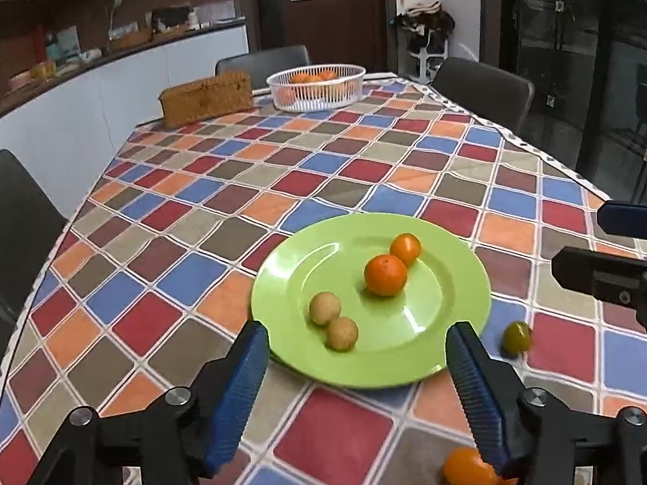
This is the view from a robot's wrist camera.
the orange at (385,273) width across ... 38mm.
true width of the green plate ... 213mm.
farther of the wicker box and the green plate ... The wicker box.
